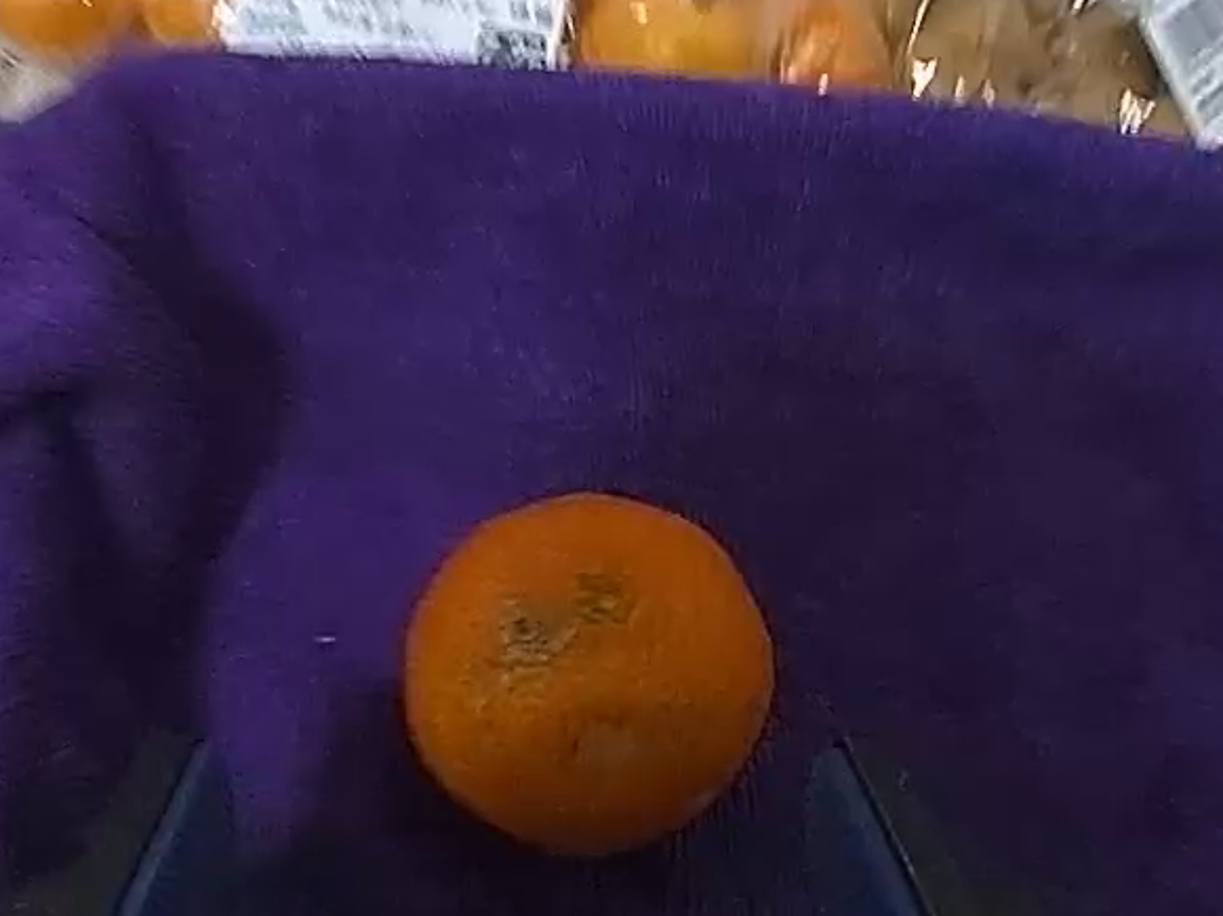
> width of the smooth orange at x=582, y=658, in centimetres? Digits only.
4.1
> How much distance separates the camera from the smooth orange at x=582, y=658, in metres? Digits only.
0.136
